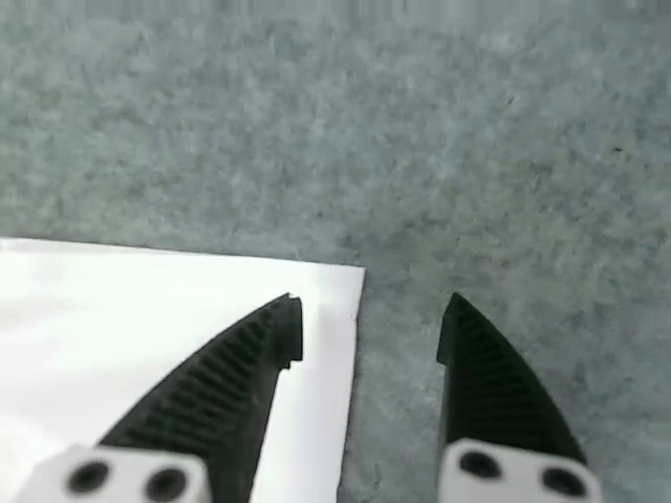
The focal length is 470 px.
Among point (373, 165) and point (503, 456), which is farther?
point (373, 165)

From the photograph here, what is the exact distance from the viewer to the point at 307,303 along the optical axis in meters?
0.147

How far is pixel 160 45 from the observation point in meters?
0.133

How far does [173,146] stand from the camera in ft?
0.452

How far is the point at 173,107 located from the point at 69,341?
0.256 feet

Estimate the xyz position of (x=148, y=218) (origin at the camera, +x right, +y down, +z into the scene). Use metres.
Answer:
(-0.054, -0.008, 0.141)

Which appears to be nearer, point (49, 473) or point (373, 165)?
point (49, 473)

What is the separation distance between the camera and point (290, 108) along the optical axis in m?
0.137

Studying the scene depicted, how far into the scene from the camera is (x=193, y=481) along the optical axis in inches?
2.78

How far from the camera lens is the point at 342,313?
148mm

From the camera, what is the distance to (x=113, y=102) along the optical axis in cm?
13.5

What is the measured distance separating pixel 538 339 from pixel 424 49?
9.6 cm

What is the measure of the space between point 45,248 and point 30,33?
6.0 centimetres

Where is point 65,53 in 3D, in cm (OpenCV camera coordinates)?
(-7.3, -5.3, 13.2)

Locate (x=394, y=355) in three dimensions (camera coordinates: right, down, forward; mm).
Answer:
(21, 35, 152)

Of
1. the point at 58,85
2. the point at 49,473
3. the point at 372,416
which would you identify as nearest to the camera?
the point at 49,473

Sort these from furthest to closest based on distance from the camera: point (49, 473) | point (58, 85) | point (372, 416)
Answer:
1. point (372, 416)
2. point (58, 85)
3. point (49, 473)

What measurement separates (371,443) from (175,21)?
14.1 centimetres

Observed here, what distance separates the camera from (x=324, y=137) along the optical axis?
13.9cm

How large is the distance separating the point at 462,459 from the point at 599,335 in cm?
10.2

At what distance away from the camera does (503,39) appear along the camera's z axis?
0.445 feet

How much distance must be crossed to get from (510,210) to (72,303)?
0.135 m

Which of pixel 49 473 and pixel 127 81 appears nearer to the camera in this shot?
pixel 49 473
